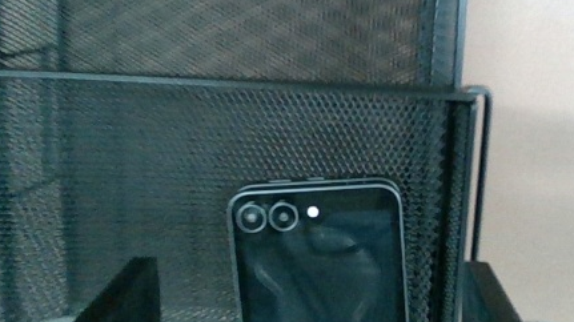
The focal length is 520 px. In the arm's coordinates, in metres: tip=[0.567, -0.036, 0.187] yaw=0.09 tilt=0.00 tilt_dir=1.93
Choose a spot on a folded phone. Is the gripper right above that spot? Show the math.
Folded phone: pixel (317, 277)
Going straight down, the gripper lands at: (322, 218)
Offset right in the image ≈ -0.002 m
Offset up in the image ≈ -0.025 m
Image right, in the arm's axes = (cos(yaw), sin(yaw)) = (cos(0.09), sin(0.09)) = (0.996, 0.090)
Image up, in the arm's axes = (-sin(yaw), cos(yaw)) = (-0.090, 0.996)
Move = offset right × image right + offset up × image up = -0.002 × (0.996, 0.090) + (-0.025) × (-0.090, 0.996) = (0.000, -0.025) m
Goal = tip + move = (0.567, -0.036) + (0.000, -0.025) = (0.567, -0.061) m
Distance to move = √(0.000² + (-0.025)²) = 0.025 m
Lined up (within 0.02 m)? 0.025 ≥ 0.02, so no
